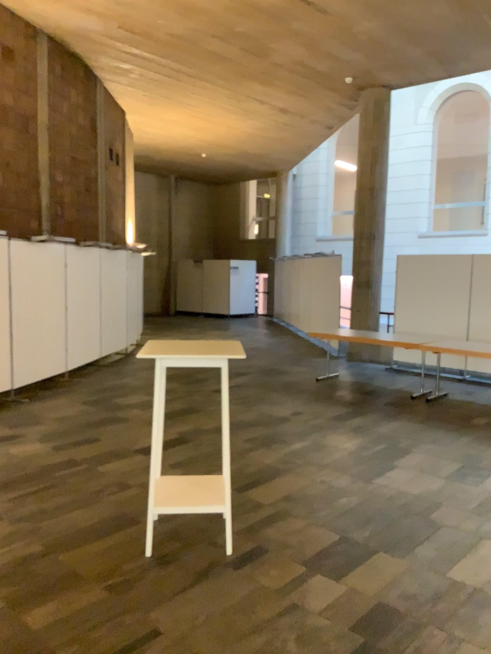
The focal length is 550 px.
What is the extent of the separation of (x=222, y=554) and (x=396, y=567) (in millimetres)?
976

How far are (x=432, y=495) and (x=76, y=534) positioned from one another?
249cm

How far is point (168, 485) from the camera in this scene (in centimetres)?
338

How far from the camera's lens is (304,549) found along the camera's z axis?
3.22 m

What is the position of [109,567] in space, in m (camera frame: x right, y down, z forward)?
(-0.73, 1.35, 2.99)

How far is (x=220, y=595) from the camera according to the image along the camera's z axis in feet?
9.07

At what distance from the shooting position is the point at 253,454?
4770mm

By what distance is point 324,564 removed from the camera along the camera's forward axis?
121 inches

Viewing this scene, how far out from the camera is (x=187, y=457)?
4.53 meters

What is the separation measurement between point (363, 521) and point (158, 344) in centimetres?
179

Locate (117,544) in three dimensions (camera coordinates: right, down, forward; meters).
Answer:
(-0.75, 1.32, 3.23)

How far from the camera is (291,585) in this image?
2.86m

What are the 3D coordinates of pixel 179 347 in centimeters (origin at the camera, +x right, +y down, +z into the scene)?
(-38, 16, 319)

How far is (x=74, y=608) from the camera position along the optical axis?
8.66ft

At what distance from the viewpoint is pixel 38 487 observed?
4.00 metres
